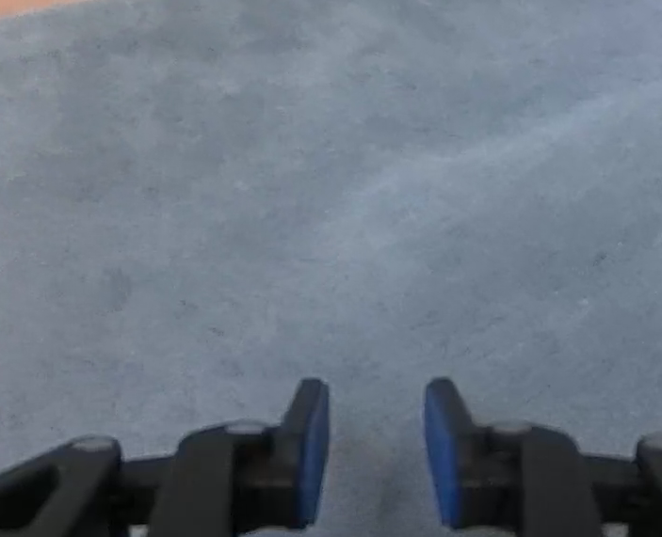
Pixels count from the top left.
At what distance from the camera does pixel [335, 322] appear? No need to be exact. Say it as you would aloud. One hundred fifty-seven millimetres.
Estimate the distance from the camera to pixel [503, 472]. No need to be exact. Say it as you would aloud. Ninety-three millimetres.
Give the depth of pixel [209, 342] relative to the camera. No need to be exact. Say it as you would aloud. One hundred fifty-four millimetres.
Camera-to-pixel [45, 176] range? No need to be exact. Say it as you would aloud. One hundred sixty-five millimetres.
Tell me the distance from the viewpoint to pixel [37, 354]. No need to be exact. Say it as you would aloud. One hundred forty-seven millimetres.
So how far away from us is pixel [589, 323] in this picture? No need to be exact. Say it as you would aloud. One hundred sixty-two millimetres.
How far away from the viewer does pixel [467, 283] sit? No need to be exact. Say it as you would aloud. One hundred sixty-three millimetres.
Could you work out the distance between pixel [209, 342] and pixel [45, 176]? No need to be exact. Say it as you would aloud. Sixty-one millimetres.
